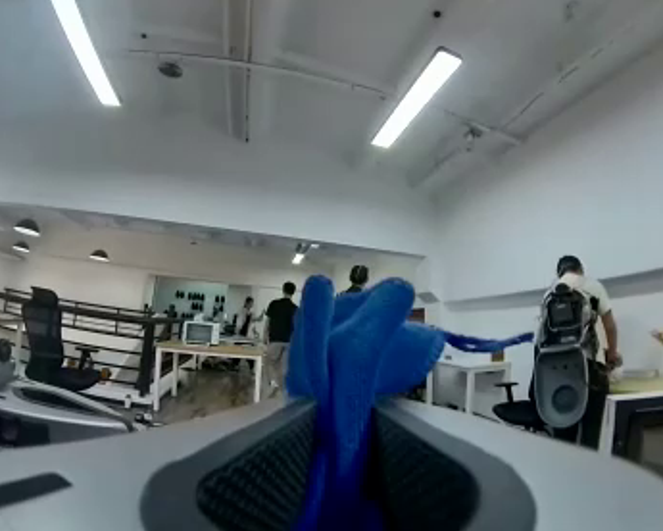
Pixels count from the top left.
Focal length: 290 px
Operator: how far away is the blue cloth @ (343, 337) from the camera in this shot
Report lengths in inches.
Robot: 4.4 inches
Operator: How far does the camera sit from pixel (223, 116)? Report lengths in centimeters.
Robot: 326.5 centimeters
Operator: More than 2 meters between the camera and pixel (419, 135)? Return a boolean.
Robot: true
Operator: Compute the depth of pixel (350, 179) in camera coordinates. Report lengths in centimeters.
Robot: 390.9 centimeters
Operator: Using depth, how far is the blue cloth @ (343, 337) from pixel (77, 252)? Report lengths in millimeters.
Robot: 6148 millimeters
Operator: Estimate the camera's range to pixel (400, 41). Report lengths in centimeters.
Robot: 209.1 centimeters
